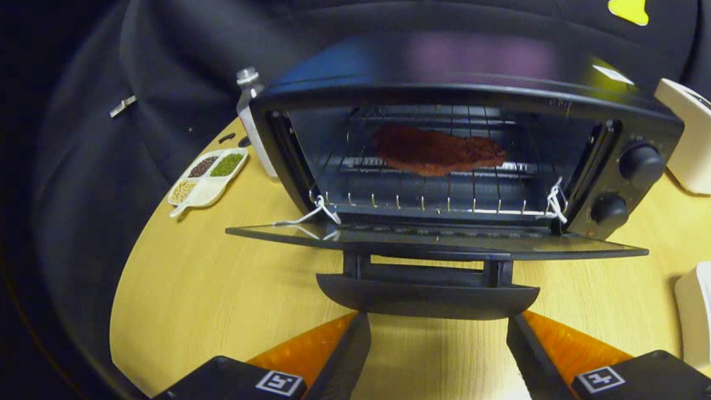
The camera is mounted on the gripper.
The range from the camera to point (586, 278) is 19 cm.
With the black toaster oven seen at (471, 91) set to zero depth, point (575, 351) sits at -7 cm.
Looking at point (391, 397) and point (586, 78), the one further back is point (391, 397).
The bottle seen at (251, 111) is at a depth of 20 cm.
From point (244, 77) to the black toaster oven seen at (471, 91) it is 29 cm.
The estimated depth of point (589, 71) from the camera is 15 cm.
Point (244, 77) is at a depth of 30 cm.
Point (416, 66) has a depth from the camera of 17 cm.
